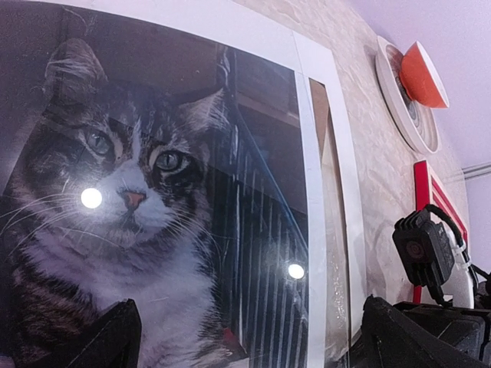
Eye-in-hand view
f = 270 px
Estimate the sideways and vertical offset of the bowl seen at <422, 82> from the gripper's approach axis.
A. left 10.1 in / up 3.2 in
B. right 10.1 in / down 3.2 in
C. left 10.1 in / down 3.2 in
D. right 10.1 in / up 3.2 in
D

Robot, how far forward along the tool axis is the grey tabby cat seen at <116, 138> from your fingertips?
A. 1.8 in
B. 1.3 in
A

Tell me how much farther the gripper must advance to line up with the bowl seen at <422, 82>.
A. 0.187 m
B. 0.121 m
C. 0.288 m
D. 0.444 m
C

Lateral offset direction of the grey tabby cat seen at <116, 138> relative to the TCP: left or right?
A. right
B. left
B

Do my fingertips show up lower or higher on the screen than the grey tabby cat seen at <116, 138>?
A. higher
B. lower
B

